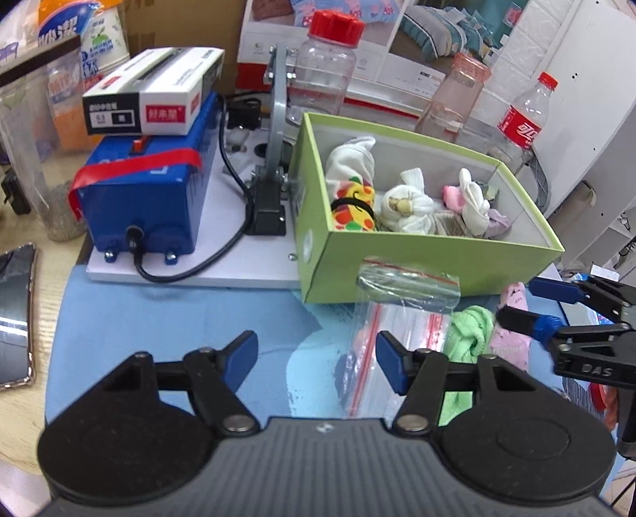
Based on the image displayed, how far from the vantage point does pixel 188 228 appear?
21.7 cm

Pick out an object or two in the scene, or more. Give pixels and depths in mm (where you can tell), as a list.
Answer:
- green cloth [469,330]: 233 mm
- pink sock [513,338]: 196 mm
- green cardboard box [417,263]: 217 mm
- phone [16,314]
- blue machine [147,195]: 181 mm
- colourful cuff [354,199]: 272 mm

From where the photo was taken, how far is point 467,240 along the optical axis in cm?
20.5

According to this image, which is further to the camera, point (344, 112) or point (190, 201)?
point (344, 112)

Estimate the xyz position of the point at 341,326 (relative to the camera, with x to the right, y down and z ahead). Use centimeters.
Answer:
(1.3, 5.4, 25.5)

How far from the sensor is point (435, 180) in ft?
1.151

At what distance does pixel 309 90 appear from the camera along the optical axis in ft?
0.928

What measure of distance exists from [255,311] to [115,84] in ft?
0.776

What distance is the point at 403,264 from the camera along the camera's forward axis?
0.213 metres

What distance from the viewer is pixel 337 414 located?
0.210 meters

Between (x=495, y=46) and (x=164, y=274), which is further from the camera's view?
(x=495, y=46)

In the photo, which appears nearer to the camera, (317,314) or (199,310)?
(199,310)

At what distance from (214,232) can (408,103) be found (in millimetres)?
310

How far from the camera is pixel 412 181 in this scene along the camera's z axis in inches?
12.04

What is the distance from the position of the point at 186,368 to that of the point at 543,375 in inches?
15.37

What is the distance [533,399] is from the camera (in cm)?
5.9

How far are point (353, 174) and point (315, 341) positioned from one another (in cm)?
16.5

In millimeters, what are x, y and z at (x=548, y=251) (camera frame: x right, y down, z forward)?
(232, -13, 246)
